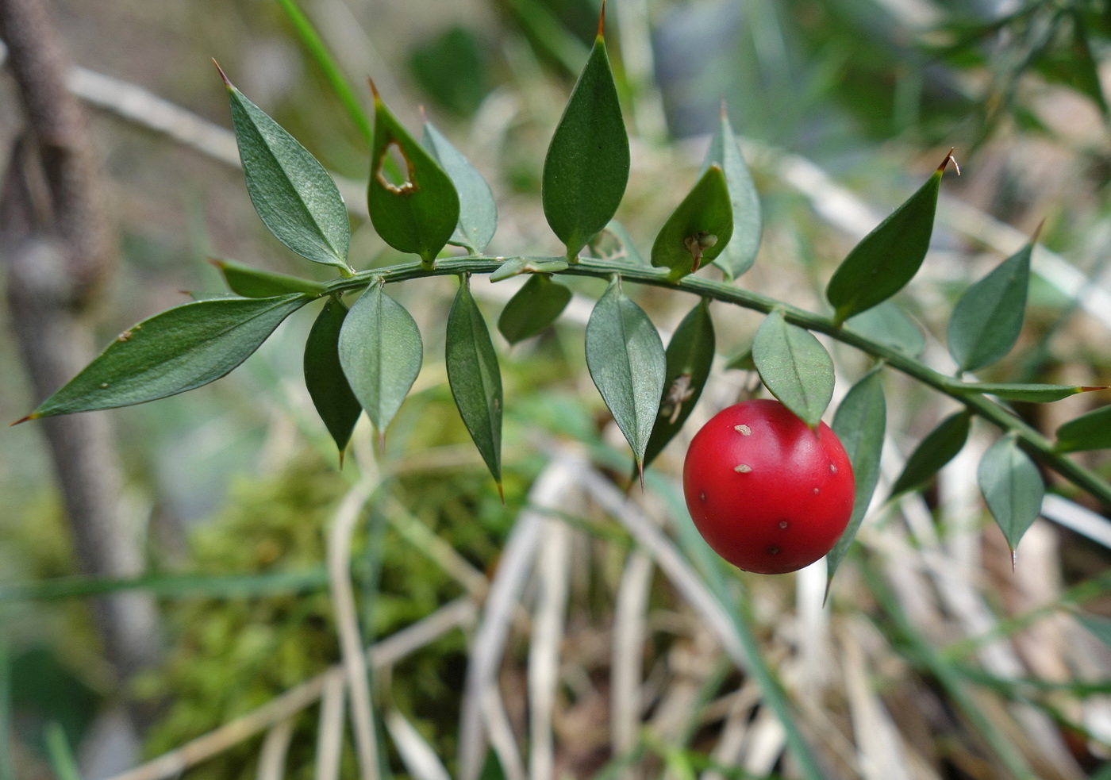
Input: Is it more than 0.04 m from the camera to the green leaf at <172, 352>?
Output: yes
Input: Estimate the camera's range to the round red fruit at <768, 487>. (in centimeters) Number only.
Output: 6.0
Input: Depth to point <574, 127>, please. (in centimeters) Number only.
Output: 5.8
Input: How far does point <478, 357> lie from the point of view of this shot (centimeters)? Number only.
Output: 6.0
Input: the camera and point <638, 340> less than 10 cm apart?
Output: yes
